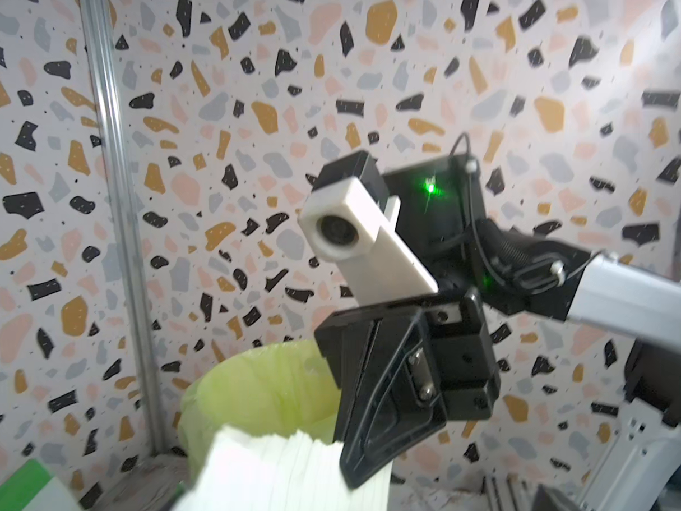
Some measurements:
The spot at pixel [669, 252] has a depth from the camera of 602 mm.
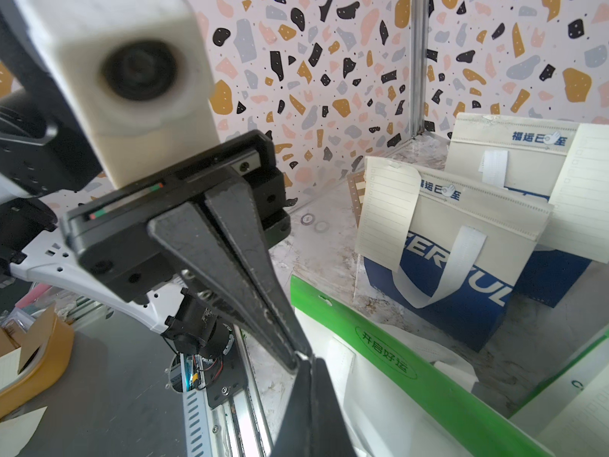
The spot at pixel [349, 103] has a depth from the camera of 712 mm.
